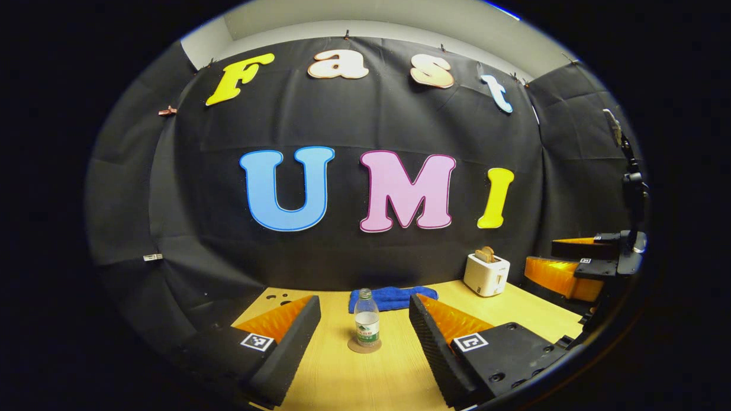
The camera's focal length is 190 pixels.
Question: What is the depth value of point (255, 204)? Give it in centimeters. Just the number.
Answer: 59.7

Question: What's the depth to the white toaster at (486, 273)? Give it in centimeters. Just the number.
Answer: 61.8

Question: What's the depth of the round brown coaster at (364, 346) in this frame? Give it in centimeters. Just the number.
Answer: 40.3

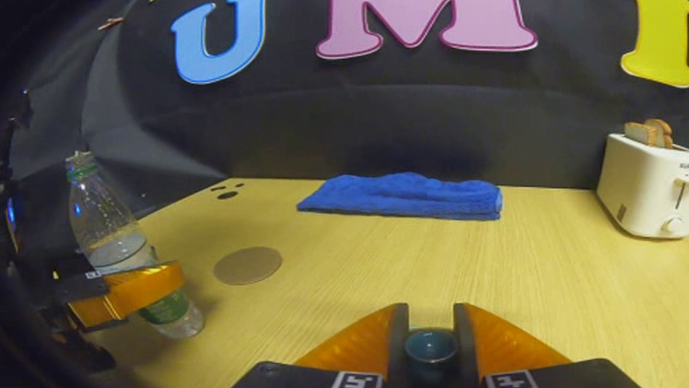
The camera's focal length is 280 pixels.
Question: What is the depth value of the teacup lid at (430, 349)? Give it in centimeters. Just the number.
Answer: 9.1

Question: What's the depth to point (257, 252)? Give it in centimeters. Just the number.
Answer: 38.4

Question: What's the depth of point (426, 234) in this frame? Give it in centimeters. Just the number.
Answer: 36.8

